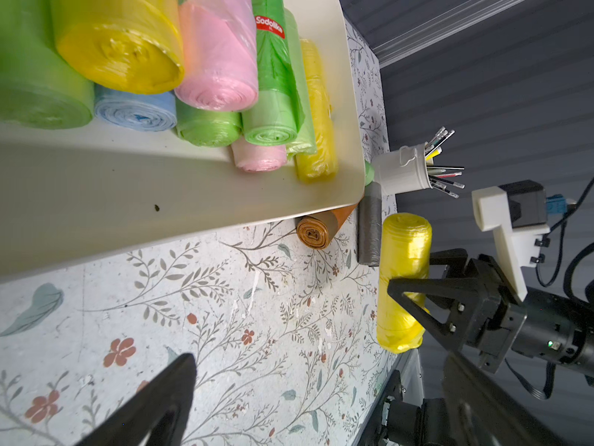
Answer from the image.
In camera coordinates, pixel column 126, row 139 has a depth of 18.1 cm.
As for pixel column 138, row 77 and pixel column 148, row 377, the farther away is pixel column 148, row 377.
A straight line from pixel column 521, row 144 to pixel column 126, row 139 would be 72.3 cm long.
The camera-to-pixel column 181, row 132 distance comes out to 19.8 cm.
